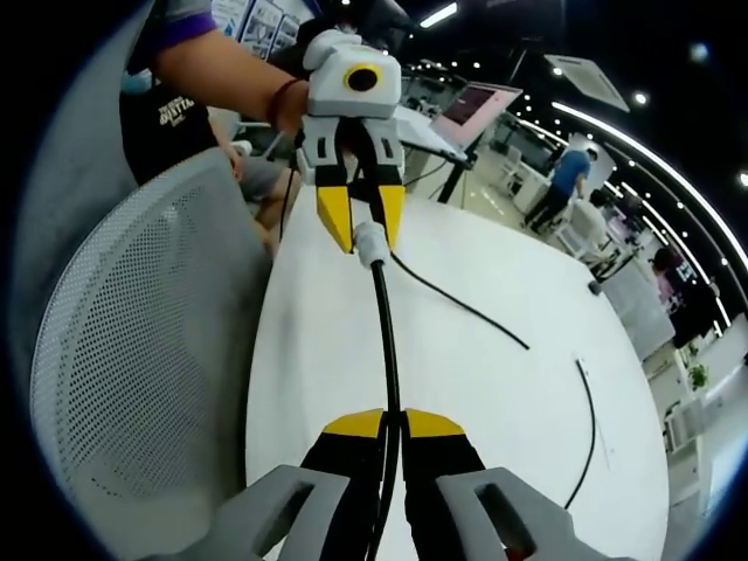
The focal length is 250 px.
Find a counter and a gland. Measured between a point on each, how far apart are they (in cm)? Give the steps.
Counter: at (469, 396), depth ≈ 27.7 cm
Gland: at (367, 243), depth ≈ 14.9 cm
Gap across the image ≈ 19.8 cm
Depth gap = 27.7 - 14.9 = 12.8 cm
Straight-line distance = sqrt(gap across the image^2 + depth gap^2) = sqrt(19.8^2 + 12.8^2) = 23.6 cm
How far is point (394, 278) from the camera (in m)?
0.374
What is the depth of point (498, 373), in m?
0.316
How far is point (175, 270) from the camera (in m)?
0.167
